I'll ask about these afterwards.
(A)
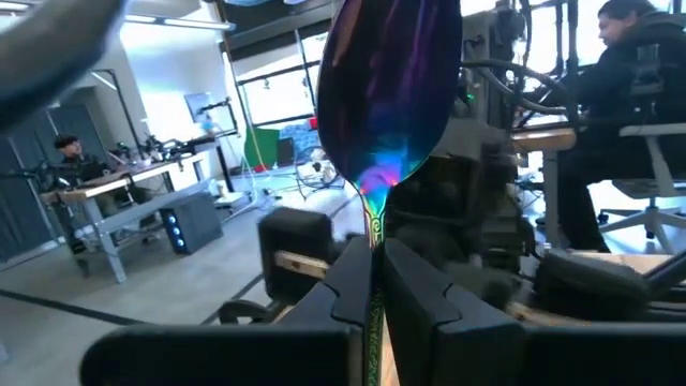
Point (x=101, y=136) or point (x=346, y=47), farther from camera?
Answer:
point (x=101, y=136)
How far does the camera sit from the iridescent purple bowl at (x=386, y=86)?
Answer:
0.10 m
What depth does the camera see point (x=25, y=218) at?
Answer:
3.94 m
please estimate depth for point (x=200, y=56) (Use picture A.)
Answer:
4.80 m
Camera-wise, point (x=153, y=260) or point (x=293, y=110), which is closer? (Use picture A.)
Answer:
point (x=153, y=260)
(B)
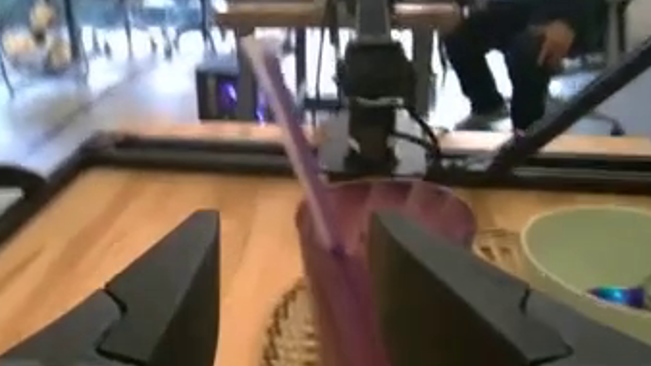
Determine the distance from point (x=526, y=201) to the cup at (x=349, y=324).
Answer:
0.45 m
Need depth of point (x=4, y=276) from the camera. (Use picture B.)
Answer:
0.56 m
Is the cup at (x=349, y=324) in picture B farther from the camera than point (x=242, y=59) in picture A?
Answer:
no
